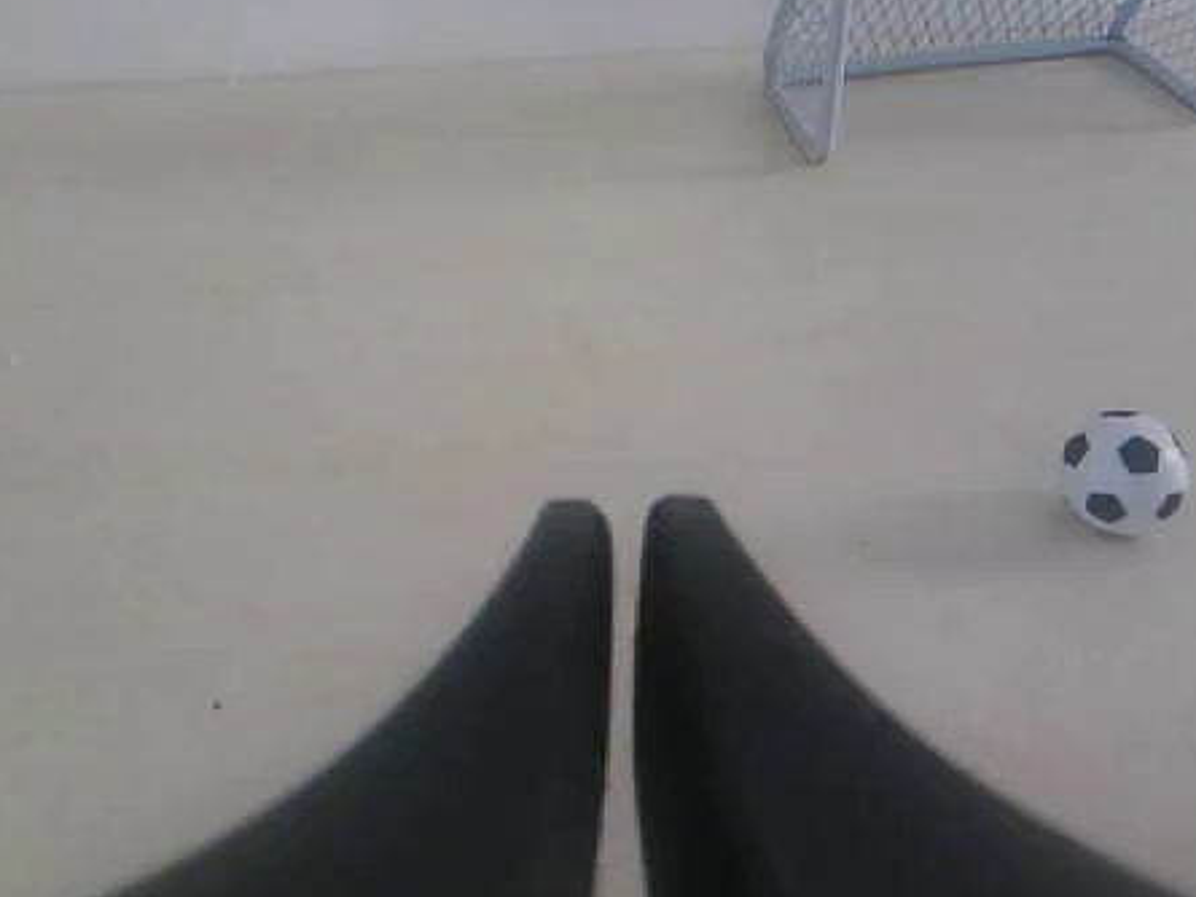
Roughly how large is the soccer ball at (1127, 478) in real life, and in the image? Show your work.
True size ≈ 3.5 cm
Opposite edges: (1127, 412), (1127, 535)
Apparent size = 535 − 412 = 123 px
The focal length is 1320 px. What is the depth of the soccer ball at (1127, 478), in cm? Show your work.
Depth = focal length × true size ÷ apparent size = 1320 × 3.5 ÷ 123 = 37.6 cm
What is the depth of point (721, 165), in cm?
58.3
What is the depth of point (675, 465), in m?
0.41
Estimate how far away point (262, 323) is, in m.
0.48
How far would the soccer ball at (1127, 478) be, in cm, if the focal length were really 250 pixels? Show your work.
Depth = focal length × true size ÷ apparent size = 250 × 3.5 ÷ 123 = 7.1 cm
